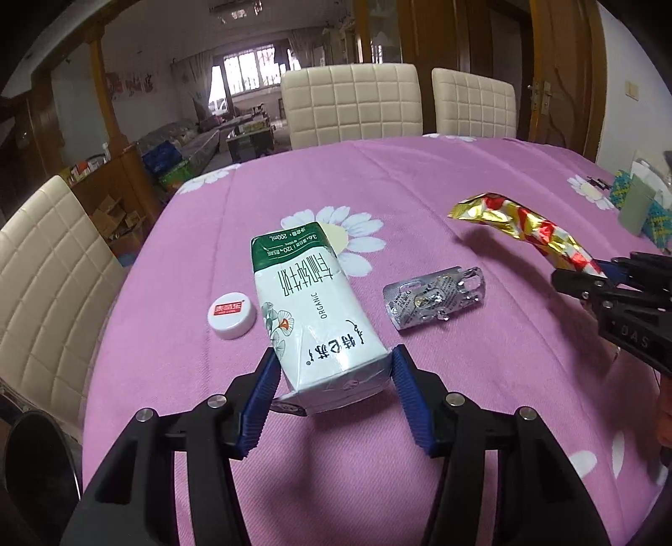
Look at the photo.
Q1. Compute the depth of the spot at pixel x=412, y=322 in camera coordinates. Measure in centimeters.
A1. 16.6 centimetres.

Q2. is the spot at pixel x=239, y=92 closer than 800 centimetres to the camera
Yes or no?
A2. Yes.

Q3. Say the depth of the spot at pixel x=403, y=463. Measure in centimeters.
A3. 11.5 centimetres.

